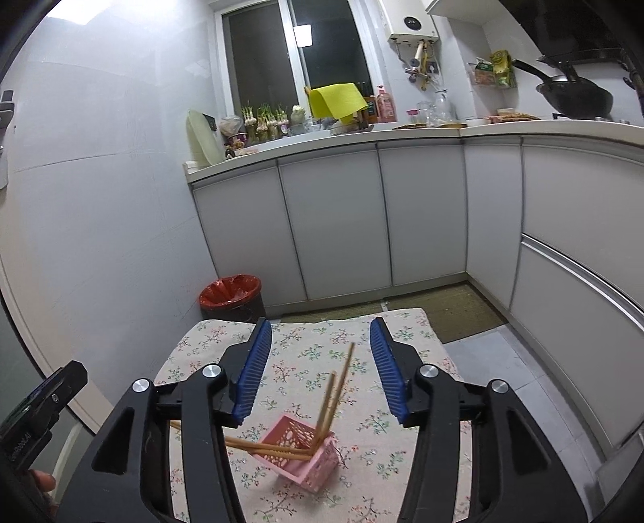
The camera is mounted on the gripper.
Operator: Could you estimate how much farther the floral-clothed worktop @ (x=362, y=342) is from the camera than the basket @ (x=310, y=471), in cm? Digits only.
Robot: 31.0
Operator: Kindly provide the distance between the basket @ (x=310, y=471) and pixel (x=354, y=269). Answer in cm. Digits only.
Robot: 94.7
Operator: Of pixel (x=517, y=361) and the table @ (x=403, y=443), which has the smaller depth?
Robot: table @ (x=403, y=443)
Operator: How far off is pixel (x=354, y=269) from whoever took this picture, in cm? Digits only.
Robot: 111.5
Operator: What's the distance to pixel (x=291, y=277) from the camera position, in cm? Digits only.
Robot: 112.4
